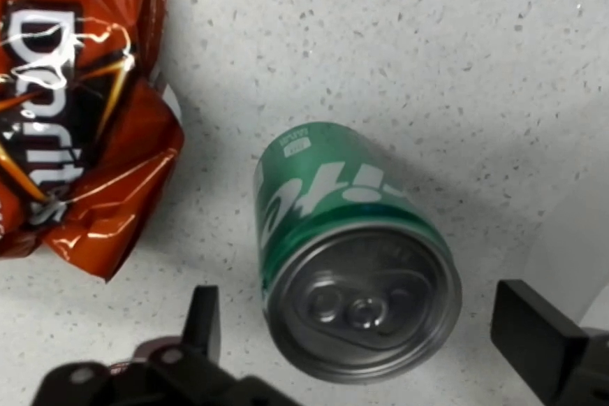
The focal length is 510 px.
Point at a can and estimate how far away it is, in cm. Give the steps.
Location: (357, 264)
Edge pixels: (260, 260), (444, 242)
Size in the image = √((444 − 260)² + (260 − 242)²) = 185 px
True size ≈ 4.8 cm
Distance from the camera = focal length × true size / size in the image = 510 × 4.8 / 185 = 13.2 cm
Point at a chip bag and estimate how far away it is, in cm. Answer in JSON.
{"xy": [19, 105], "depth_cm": 16.6}
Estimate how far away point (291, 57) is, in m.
0.21
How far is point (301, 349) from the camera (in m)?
0.14
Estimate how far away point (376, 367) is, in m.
0.14
